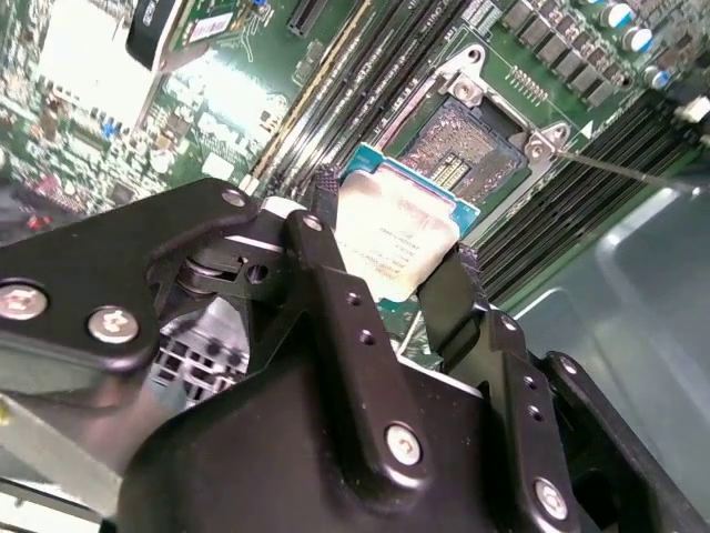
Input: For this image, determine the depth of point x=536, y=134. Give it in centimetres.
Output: 20.3
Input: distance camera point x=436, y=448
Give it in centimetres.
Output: 7.3
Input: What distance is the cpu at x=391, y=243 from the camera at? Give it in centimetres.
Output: 14.7
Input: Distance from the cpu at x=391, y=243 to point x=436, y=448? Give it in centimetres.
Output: 8.3
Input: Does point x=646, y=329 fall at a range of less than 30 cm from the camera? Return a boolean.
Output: True
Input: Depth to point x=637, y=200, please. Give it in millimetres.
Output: 223
